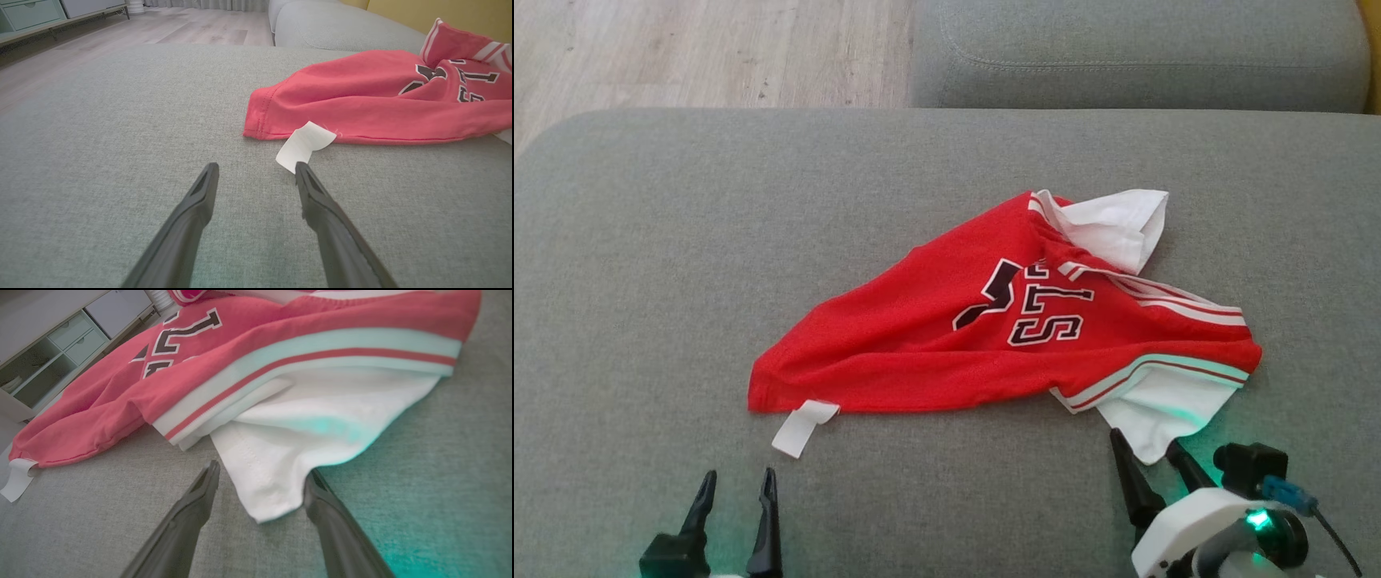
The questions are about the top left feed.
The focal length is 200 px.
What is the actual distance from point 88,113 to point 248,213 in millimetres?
197

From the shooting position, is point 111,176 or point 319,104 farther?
point 319,104

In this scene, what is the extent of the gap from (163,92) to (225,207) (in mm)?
163

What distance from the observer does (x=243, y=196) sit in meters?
0.138

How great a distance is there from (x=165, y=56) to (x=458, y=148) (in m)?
0.398

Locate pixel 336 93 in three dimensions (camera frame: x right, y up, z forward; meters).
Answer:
(0.078, 0.057, 0.189)

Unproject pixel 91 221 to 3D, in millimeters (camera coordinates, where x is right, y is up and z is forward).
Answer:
(-107, -45, 124)

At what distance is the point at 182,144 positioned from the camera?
16.6 cm

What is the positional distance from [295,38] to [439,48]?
54.3 cm

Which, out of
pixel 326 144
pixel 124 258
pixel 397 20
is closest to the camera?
pixel 124 258

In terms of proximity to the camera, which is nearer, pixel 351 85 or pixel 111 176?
pixel 111 176

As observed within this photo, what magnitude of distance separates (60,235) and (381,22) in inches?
42.78

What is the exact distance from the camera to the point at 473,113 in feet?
0.560

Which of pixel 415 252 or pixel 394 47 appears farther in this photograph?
pixel 394 47

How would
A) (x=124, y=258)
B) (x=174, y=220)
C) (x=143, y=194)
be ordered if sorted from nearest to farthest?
(x=174, y=220)
(x=124, y=258)
(x=143, y=194)

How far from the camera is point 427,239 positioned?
12.4 centimetres

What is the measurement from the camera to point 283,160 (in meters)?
0.146

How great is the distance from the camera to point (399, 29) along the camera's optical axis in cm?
70.8

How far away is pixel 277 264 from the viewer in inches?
4.52

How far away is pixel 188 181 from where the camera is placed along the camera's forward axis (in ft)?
0.472

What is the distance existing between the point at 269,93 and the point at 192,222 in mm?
128

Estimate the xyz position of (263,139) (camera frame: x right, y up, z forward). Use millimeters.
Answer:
(6, 12, 168)

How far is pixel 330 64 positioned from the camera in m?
0.216
